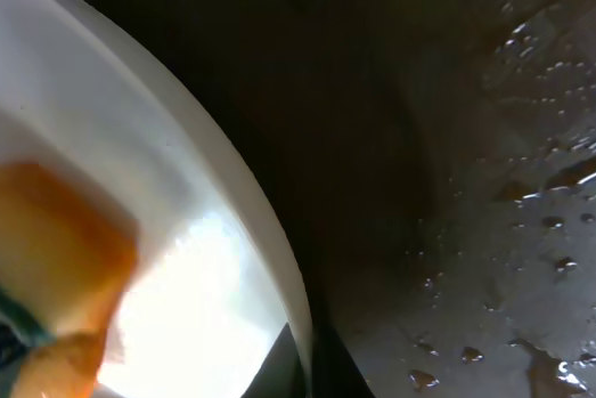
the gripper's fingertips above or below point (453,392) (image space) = Above.
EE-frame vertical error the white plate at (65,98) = Up: 0.057 meters.
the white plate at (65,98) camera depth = 0.094 meters.
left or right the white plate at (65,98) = Left.
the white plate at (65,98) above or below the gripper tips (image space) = Above.
